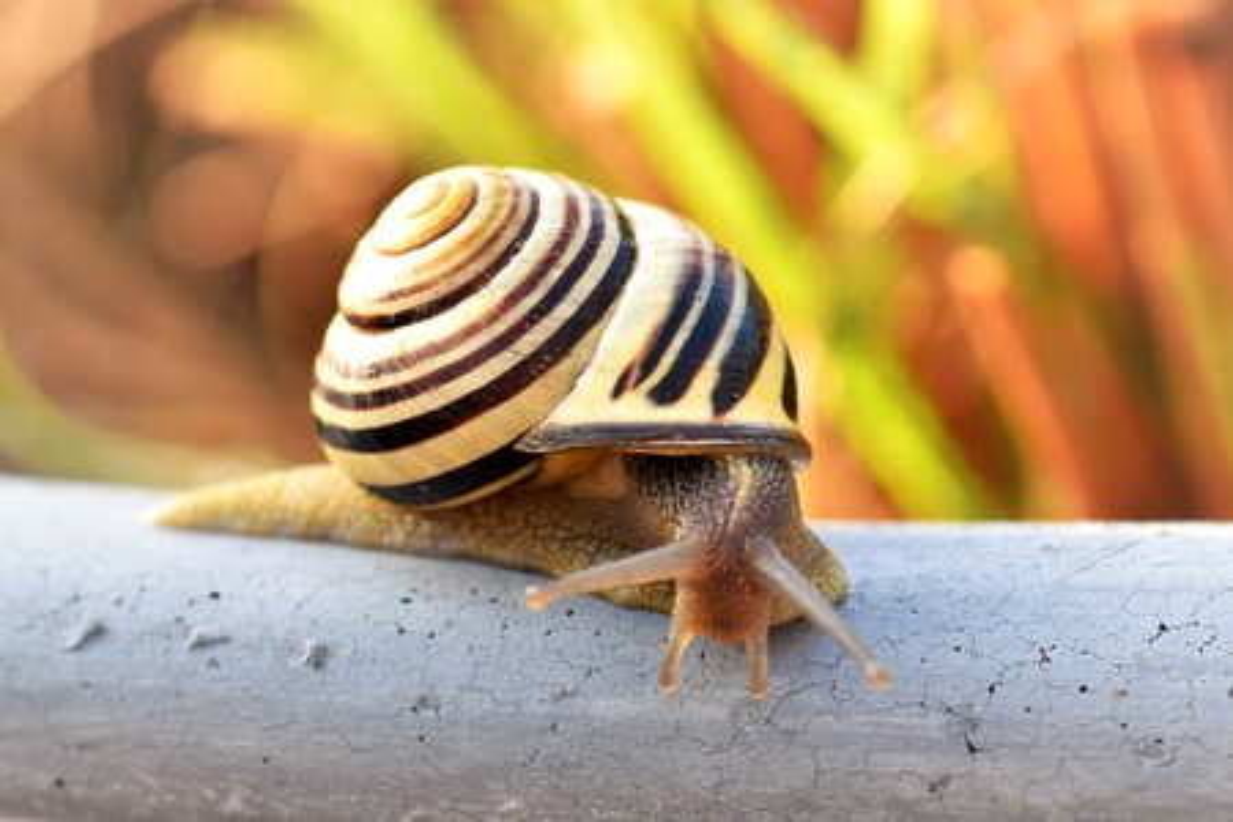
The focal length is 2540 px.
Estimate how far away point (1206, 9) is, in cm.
14.5
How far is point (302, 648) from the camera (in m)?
0.101
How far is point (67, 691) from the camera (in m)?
0.102
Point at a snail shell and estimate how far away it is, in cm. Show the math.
Pixel: (538, 338)
Endpoints: (324, 343), (779, 338)
Size in pixels = √((779 - 324)² + (343 - 338)²) = 455 px
Real size ≈ 1.9 cm
Depth = focal length · real size / size in pixels = 2540 · 1.9 / 455 = 10.6 cm
